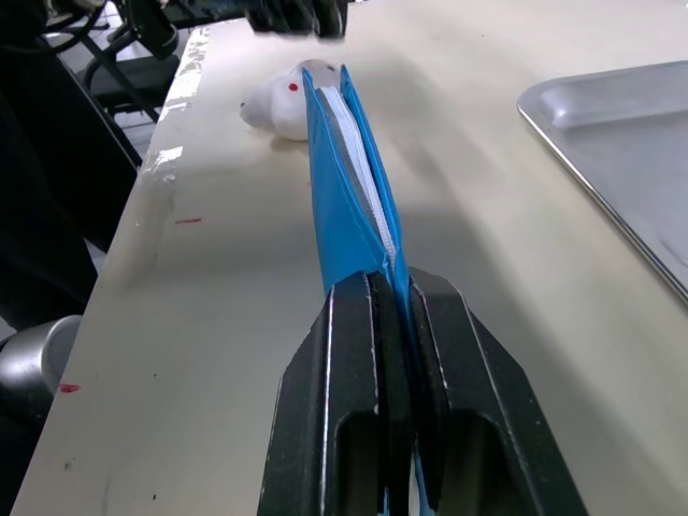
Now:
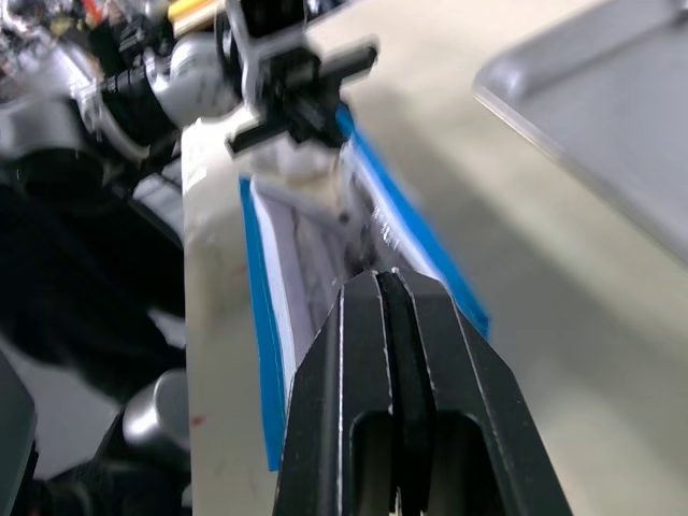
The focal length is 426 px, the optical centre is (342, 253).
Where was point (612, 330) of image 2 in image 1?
[633, 434]
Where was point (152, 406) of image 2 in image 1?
[38, 351]
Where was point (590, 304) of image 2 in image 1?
[609, 392]
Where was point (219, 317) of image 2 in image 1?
[146, 269]
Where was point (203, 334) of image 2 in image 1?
[119, 284]
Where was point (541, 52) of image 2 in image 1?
[599, 90]
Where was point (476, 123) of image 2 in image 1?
[509, 143]
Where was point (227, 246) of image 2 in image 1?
[185, 191]
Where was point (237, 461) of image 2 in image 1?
[98, 463]
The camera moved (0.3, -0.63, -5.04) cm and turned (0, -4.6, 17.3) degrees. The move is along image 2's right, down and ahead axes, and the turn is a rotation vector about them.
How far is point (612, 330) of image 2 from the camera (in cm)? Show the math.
In image 1: (633, 434)
Lens distortion: small
Corrected for the turn = (633, 434) rotated by (0, 4.6, -17.3) degrees = (731, 340)
Shift in x = 731 − 612 = 119 px
Pixels from centre = 731 − 342 = 389 px
Depth = (focal length × move right − pixels from centre × move ahead) / shift = (426 × 0.3 − 389 × (-5.04)) / 119 = (127.8 − (-1960.56)) / 119 = 2088.36 / 119 = 17.5 cm
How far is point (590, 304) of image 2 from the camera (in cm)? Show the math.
In image 1: (609, 392)
Lens distortion: small
Corrected for the turn = (609, 392) rotated by (0, 4.6, -17.3) degrees = (691, 304)
Shift in x = 691 − 590 = 101 px
Pixels from centre = 691 − 342 = 349 px
Depth = (focal length × move right − pixels from centre × move ahead) / shift = (426 × 0.3 − 349 × (-5.04)) / 101 = (127.8 − (-1758.96)) / 101 = 1886.76 / 101 = 18.7 cm
